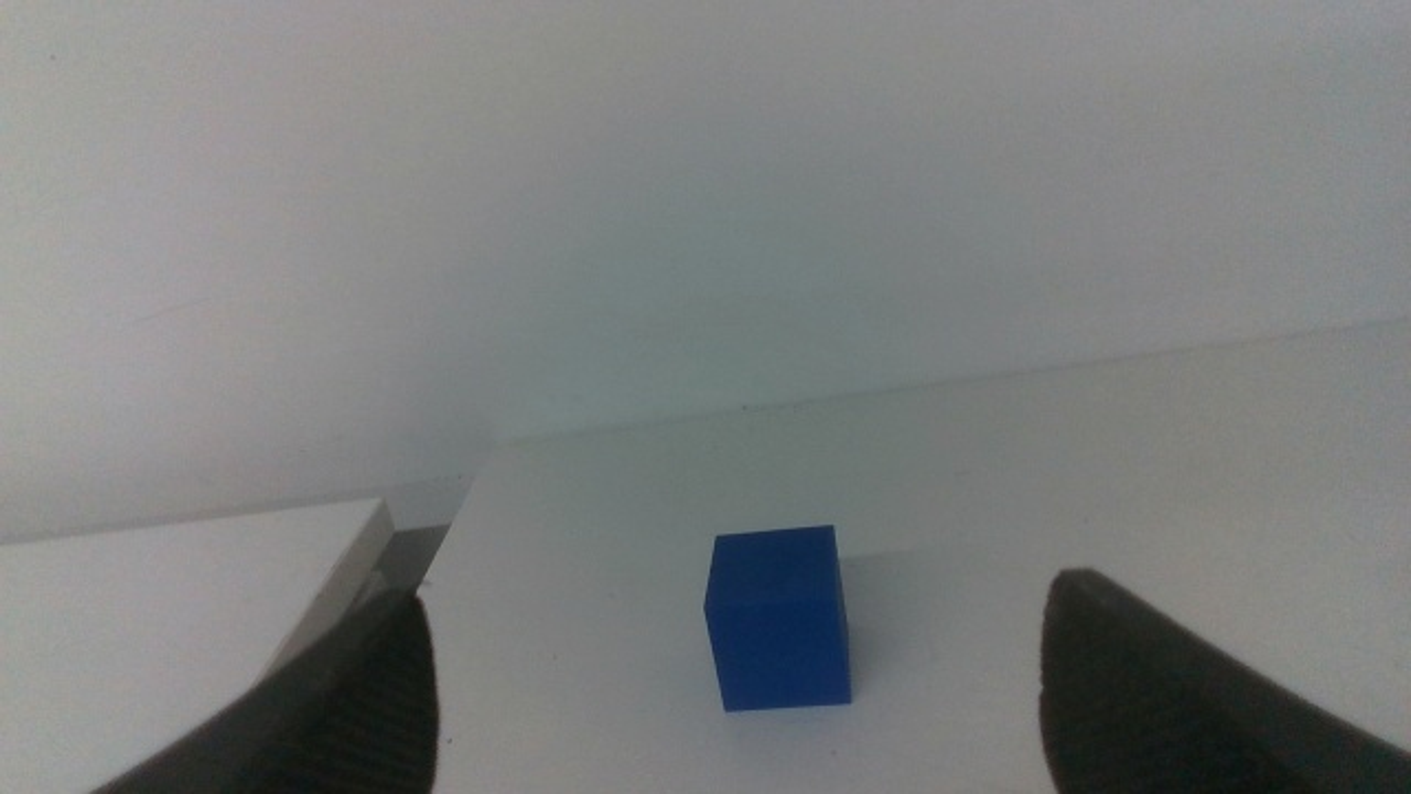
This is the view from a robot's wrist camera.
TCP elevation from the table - 20 cm.
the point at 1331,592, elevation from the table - 0 cm.
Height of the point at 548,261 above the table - 12 cm.
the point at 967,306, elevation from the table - 5 cm.
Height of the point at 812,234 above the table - 11 cm.
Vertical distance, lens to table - 27 cm.
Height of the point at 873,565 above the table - 0 cm.
